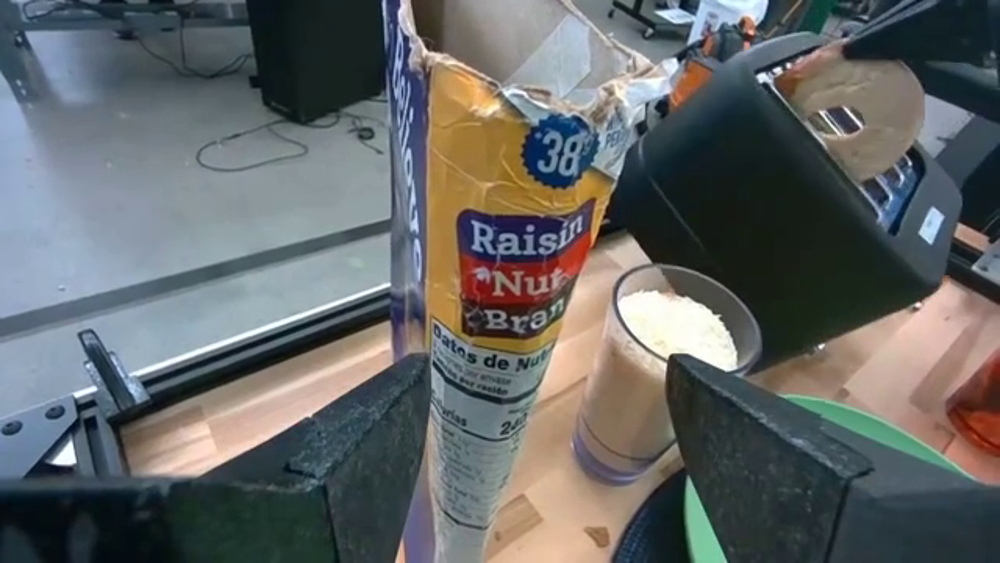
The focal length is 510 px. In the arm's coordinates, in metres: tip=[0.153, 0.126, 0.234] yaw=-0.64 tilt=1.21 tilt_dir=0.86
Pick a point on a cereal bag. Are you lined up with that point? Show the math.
Cereal bag: at (500, 297)
Where the gripper would land if lowered vertically: (550, 376)
Offset right in the picture: about -0.015 m
Offset up in the picture: about 0.003 m
Picture right, in the arm's axes = (cos(yaw), sin(yaw)) = (cos(-0.64), sin(-0.64)) = (0.802, -0.597)
Picture up, in the arm's axes = (-sin(yaw), cos(yaw)) = (0.597, 0.802)
Move = offset right * picture right + offset up * picture up = -0.015 * (0.802, -0.597) + 0.003 * (0.597, 0.802) = (-0.010, 0.011) m
Goal = tip + move = (0.153, 0.126) + (-0.010, 0.011) = (0.143, 0.137) m
Length of the move = sqrt((-0.010)^2 + 0.011^2) = 0.015 m
Lined up (within 0.02 m)? 0.015 < 0.02, so yes
